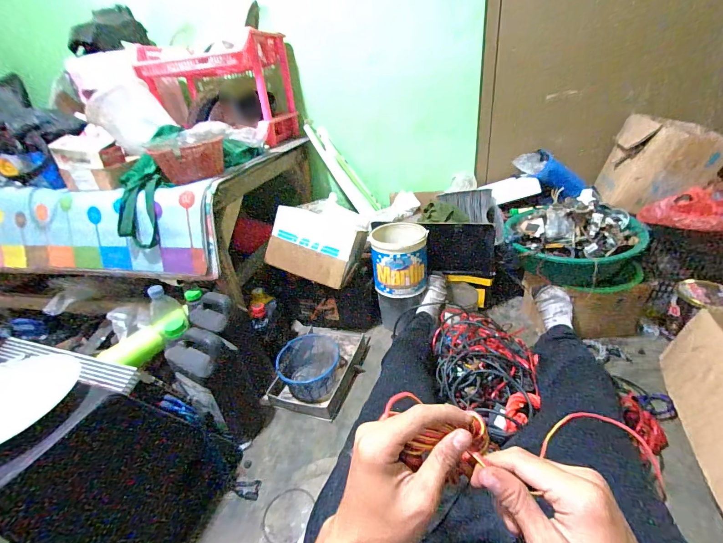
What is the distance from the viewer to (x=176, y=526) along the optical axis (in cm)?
71.4

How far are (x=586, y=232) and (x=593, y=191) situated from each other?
0.432 meters

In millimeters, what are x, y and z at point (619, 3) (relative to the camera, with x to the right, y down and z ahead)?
(837, -866, 1088)

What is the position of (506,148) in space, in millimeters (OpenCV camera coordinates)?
(581, -493, 1350)

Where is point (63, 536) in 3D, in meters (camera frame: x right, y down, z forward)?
(-0.499, 0.443, 0.563)

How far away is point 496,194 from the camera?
1258mm

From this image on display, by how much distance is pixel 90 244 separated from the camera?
0.932m

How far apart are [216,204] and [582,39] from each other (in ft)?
4.354

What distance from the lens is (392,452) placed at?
243mm

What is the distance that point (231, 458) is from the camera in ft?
2.734

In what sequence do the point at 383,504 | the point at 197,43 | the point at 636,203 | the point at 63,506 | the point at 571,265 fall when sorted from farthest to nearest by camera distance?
the point at 197,43
the point at 636,203
the point at 571,265
the point at 63,506
the point at 383,504

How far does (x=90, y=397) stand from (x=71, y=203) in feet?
2.126

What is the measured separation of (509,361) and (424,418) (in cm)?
71.0

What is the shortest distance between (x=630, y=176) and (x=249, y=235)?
1228 mm

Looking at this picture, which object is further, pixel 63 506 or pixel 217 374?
pixel 217 374

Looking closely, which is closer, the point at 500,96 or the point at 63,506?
the point at 63,506

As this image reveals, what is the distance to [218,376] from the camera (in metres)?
0.845

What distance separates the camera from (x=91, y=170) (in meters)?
0.895

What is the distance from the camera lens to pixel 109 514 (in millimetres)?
626

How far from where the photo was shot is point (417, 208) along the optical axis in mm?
1422

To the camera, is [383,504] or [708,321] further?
[708,321]

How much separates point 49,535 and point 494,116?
1.634m

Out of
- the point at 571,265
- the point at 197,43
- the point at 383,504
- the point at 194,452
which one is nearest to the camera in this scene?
the point at 383,504
